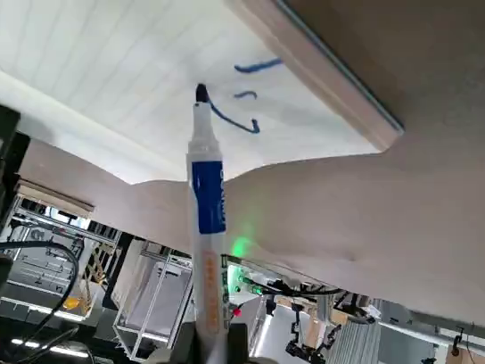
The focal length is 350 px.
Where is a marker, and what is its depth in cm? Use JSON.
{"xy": [203, 155], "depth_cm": 12.1}
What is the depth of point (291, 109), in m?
0.124
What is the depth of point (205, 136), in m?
0.122
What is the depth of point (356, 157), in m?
0.165
